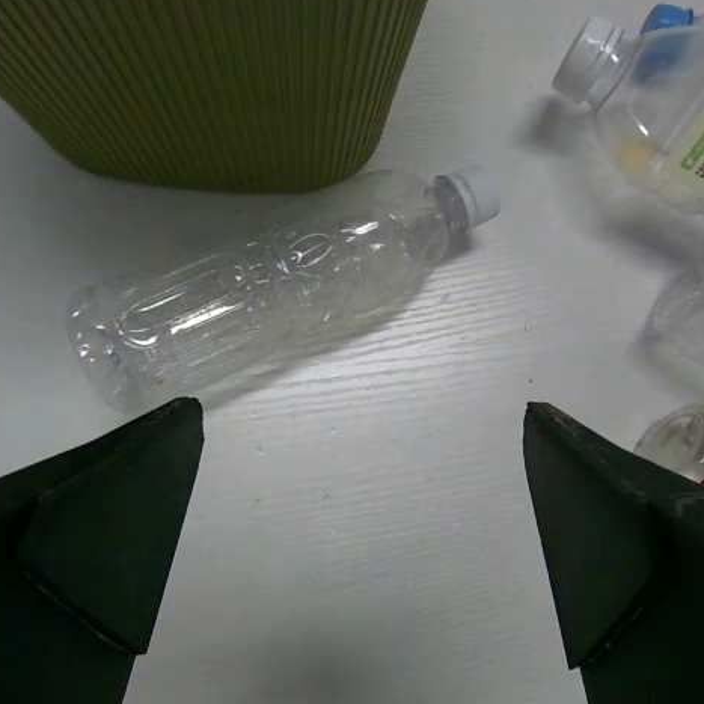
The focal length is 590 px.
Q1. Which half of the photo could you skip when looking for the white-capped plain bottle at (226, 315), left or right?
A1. right

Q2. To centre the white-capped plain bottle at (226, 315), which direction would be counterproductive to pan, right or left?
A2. right

